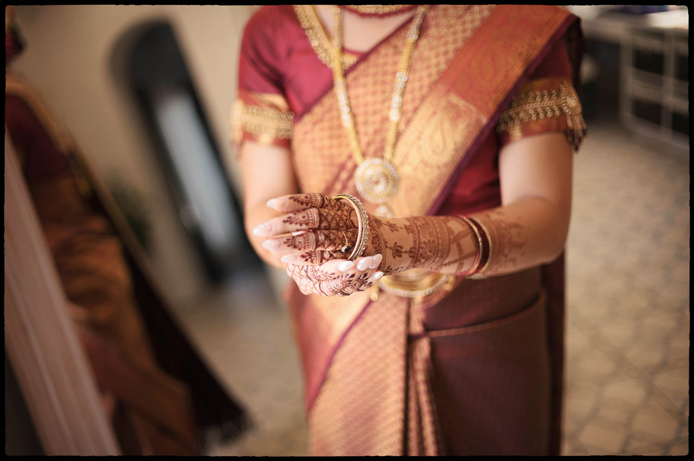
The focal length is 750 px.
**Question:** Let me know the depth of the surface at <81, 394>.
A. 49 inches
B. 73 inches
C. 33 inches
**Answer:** A

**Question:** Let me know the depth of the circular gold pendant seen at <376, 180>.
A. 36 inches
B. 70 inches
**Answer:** A

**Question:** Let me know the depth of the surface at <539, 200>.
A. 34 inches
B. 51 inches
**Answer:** A

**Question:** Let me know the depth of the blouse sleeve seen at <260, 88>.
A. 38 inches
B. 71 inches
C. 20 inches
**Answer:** A

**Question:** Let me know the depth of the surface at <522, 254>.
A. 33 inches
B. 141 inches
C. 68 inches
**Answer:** A

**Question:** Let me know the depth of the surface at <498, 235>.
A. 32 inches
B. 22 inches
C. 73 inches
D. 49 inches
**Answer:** A

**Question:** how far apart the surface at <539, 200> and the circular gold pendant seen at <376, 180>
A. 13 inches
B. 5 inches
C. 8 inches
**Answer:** C

